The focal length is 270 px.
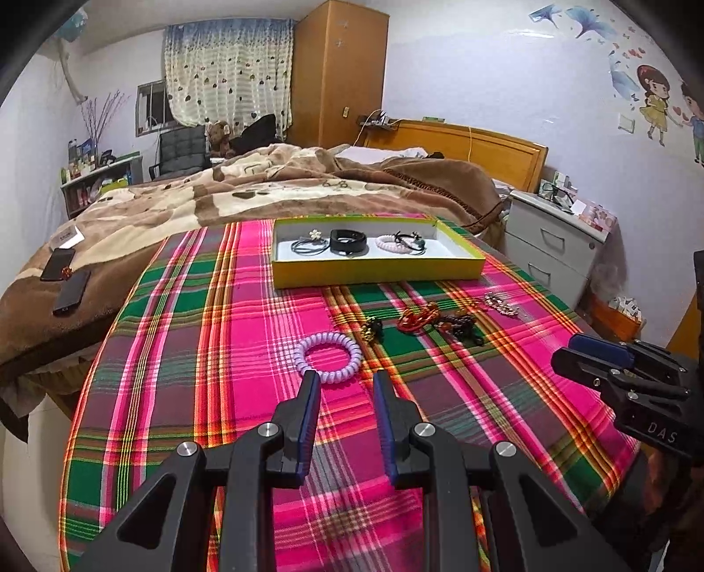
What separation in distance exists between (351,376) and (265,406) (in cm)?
6.9

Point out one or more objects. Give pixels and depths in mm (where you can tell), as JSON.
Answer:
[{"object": "red bracelet", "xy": [418, 317]}, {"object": "brown blanket", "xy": [273, 188]}, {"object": "yellow tray", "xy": [378, 274], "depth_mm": 311}, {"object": "lilac spiral hair tie", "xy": [328, 357]}]

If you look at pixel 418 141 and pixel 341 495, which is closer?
pixel 341 495

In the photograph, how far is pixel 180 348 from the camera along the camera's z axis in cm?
20.6

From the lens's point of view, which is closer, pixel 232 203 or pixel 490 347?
pixel 490 347

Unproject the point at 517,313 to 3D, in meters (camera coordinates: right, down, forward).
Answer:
(0.209, 0.007, 0.290)

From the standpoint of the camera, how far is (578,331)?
27.4 centimetres

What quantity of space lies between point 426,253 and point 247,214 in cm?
51.0

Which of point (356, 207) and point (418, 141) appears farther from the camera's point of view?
point (418, 141)

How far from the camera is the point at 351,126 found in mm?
1827

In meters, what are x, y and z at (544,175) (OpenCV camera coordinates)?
(1.002, -0.679, 0.989)

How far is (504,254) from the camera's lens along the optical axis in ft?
3.027

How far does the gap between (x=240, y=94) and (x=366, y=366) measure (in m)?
2.817

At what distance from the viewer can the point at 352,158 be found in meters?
1.565

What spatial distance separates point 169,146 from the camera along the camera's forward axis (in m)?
1.694

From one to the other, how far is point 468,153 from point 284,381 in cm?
159.7

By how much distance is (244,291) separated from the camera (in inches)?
11.22

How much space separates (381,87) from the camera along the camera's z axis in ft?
5.619
